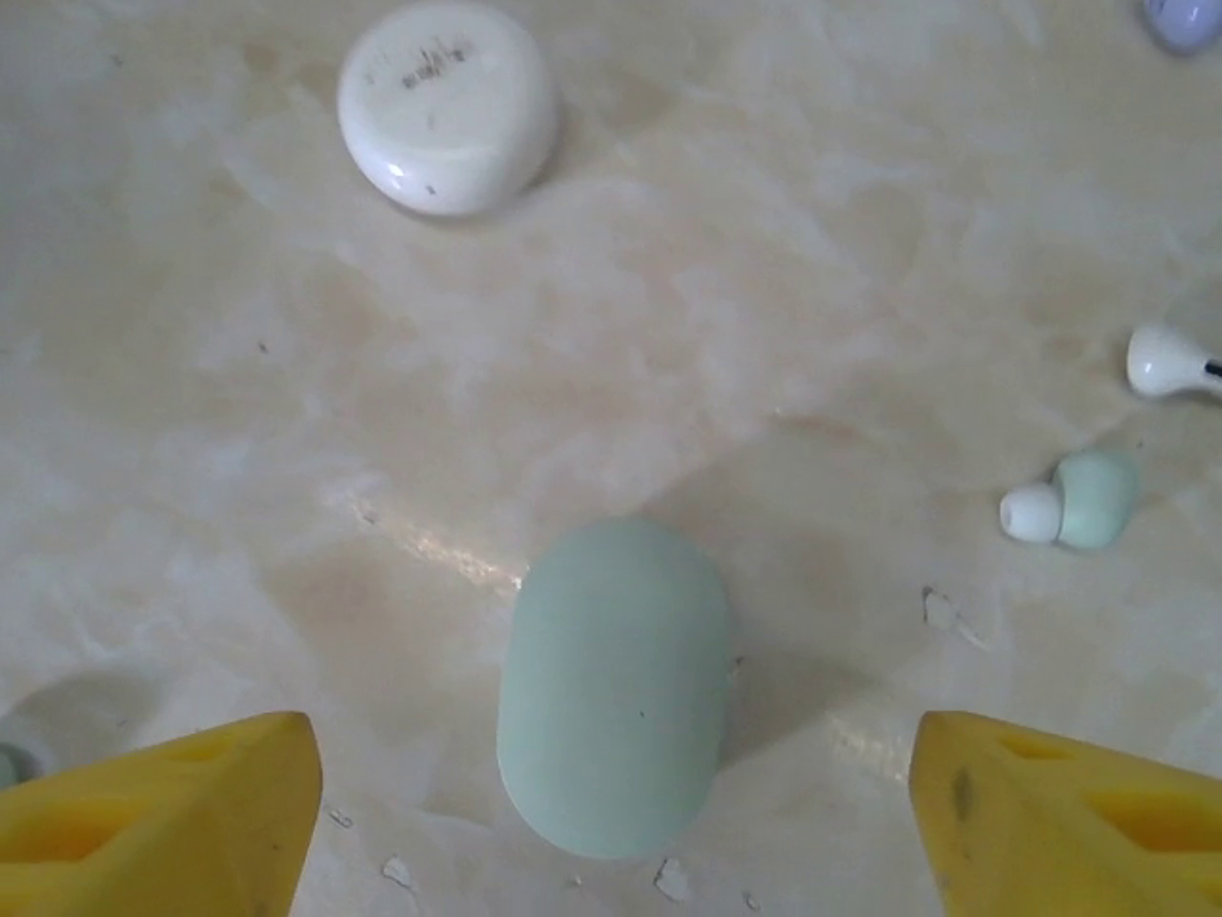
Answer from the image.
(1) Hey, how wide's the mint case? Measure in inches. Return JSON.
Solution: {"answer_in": 1.9}
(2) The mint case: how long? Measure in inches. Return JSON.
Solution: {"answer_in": 2.7}
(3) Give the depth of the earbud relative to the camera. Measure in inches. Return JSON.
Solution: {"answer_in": 6.0}
